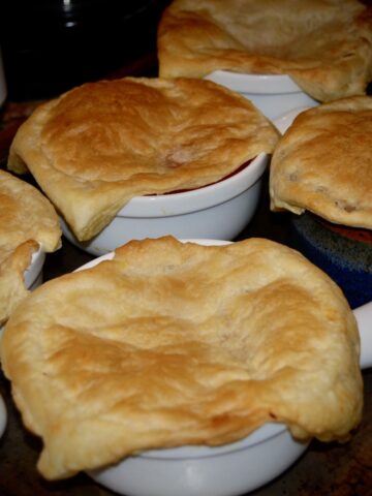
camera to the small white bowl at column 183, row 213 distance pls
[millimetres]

648 millimetres

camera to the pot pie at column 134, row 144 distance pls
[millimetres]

667 millimetres

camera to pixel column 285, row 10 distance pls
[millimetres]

796 millimetres

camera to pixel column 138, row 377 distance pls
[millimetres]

523 millimetres

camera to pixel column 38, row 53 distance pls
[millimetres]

803 millimetres

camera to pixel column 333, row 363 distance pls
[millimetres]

528 millimetres

